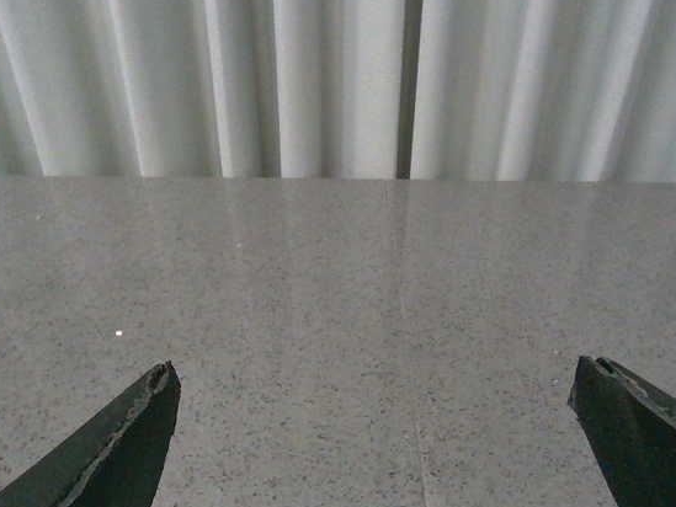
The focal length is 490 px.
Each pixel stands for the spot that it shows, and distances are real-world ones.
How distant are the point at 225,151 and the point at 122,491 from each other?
0.623 m

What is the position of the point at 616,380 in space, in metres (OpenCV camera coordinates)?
(0.050, 0.023, 0.089)

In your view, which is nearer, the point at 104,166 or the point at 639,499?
the point at 639,499

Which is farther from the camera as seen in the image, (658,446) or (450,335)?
(450,335)

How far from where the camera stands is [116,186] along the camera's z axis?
619 millimetres

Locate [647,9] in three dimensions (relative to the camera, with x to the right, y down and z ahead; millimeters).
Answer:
(349, -276, 567)

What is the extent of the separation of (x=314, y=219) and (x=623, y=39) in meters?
0.423

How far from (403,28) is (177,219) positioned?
344 mm

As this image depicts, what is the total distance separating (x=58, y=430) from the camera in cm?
28.1

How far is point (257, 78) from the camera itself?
64.2 cm

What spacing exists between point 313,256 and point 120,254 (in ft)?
0.618

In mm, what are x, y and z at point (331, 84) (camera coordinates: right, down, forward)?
(-8, -217, 634)

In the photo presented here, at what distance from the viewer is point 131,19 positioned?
1.906 feet

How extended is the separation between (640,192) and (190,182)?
0.574 metres

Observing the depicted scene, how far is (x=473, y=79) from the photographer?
629mm

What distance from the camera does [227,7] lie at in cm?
58.2

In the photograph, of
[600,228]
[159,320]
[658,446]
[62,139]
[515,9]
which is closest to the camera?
[658,446]

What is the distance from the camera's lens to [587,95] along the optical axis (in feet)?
2.081

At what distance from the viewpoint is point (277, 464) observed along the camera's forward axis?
0.264 metres

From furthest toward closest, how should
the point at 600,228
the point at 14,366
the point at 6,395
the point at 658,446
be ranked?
1. the point at 600,228
2. the point at 14,366
3. the point at 6,395
4. the point at 658,446

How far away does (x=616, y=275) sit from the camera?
17.67 inches

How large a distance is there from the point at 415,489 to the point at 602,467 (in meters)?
0.181

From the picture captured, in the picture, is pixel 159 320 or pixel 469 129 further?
pixel 469 129
